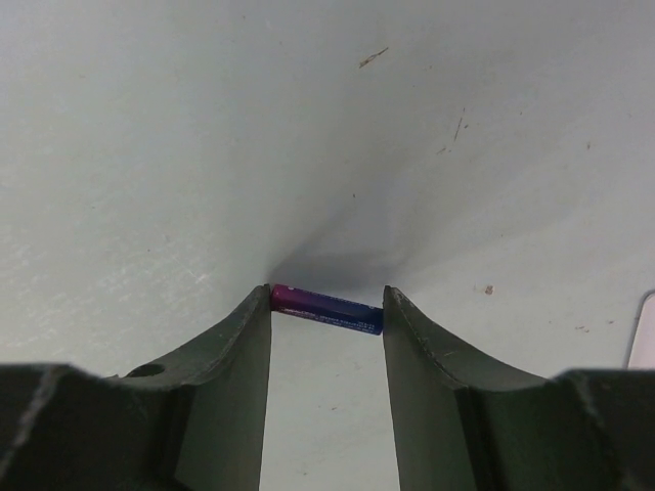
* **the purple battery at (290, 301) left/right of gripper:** Left.
